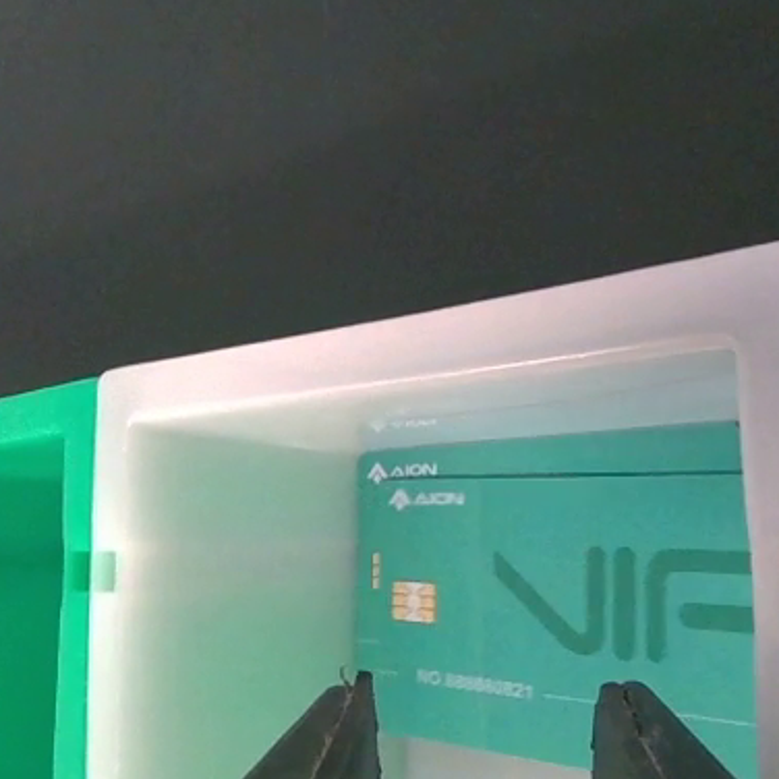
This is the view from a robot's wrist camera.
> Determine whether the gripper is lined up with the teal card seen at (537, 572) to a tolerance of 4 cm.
Yes
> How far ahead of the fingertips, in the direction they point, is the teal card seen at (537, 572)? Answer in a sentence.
Moving straight along its axis, the tool tip reaches the level of the teal card seen at (537, 572) after 5.9 cm.
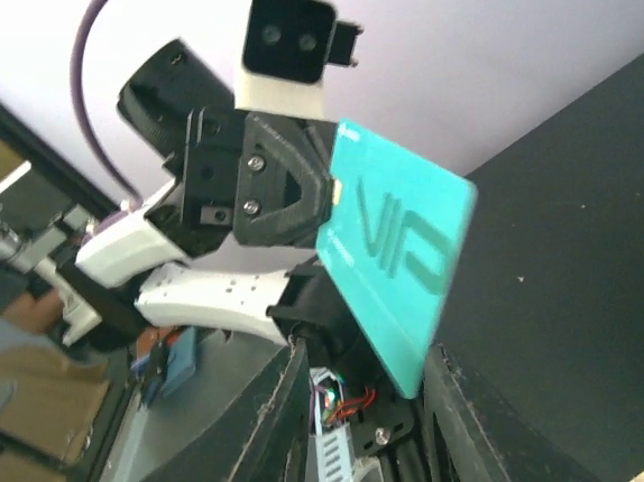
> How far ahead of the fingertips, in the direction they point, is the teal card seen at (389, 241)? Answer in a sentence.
Moving straight along its axis, the tool tip reaches the level of the teal card seen at (389, 241) after 3.1 cm.
